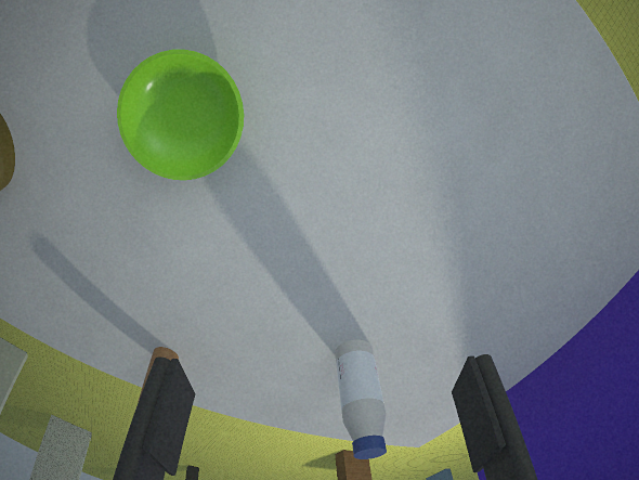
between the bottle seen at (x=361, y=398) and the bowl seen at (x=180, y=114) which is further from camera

the bottle

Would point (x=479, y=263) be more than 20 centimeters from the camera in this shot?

yes

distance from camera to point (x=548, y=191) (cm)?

26.2 centimeters

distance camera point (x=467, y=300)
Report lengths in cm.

33.3 centimeters

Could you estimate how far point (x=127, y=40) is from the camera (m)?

0.178 meters

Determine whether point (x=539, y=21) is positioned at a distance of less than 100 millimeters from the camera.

no

